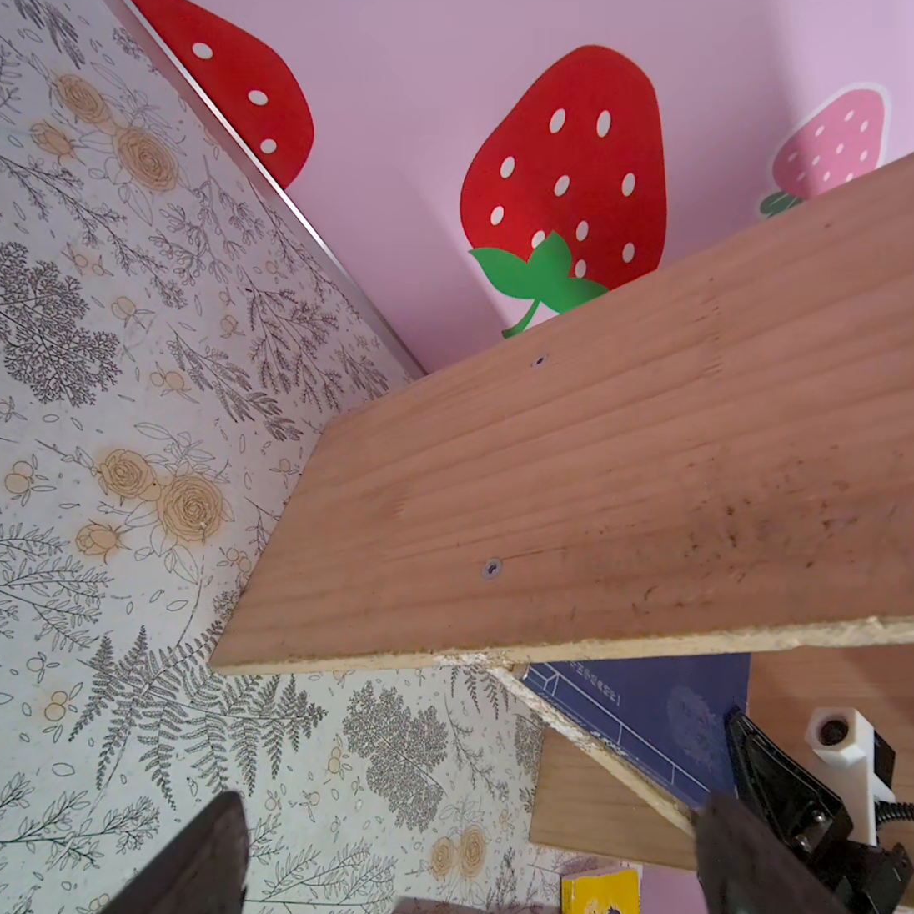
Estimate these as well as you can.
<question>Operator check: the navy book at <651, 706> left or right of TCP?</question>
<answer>Right</answer>
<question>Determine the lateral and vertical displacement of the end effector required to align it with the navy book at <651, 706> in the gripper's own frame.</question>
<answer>8.6 centimeters right and 12.6 centimeters down</answer>
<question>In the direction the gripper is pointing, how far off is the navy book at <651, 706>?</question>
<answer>14.2 centimeters</answer>
